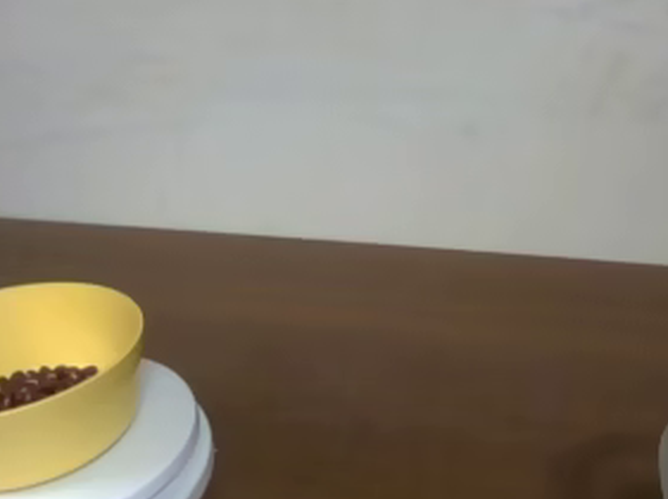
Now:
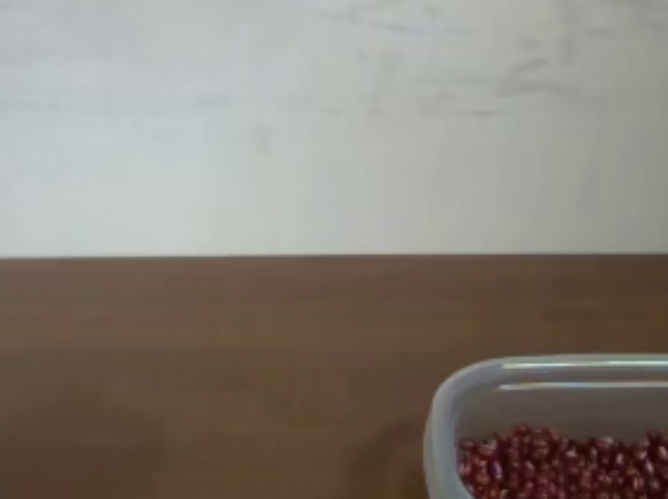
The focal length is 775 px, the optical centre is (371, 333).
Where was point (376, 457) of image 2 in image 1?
[582, 468]
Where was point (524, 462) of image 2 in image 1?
out of view
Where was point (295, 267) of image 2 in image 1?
[492, 265]
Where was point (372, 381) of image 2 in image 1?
[574, 389]
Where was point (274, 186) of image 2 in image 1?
[479, 182]
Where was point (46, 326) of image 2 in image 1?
[252, 301]
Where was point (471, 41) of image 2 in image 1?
out of view
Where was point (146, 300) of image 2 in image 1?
[345, 285]
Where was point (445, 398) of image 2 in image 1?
out of view
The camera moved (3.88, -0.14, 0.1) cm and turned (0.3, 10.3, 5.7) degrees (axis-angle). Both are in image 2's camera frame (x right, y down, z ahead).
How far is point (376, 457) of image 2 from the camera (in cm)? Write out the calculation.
In image 1: (582, 468)
Lens distortion: small
Corrected for the turn = (582, 468) rotated by (-0.3, -10.3, -5.7) degrees = (450, 454)
Disparity in x = 450 − 376 = 74 px
Pixels from centre = 450 − 371 = 79 px
Depth = (focal length × move right − pixels from centre × move ahead) ÷ disparity = (775 × 3.88 − 79 × 0.1) ÷ 74 = (3007 − 7.9) ÷ 74 = 2999.1 ÷ 74 = 40.5 cm
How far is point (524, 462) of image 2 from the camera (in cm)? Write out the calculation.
In image 1: out of view, so can't triangulate
Estimated depth ≈ 32.1 cm
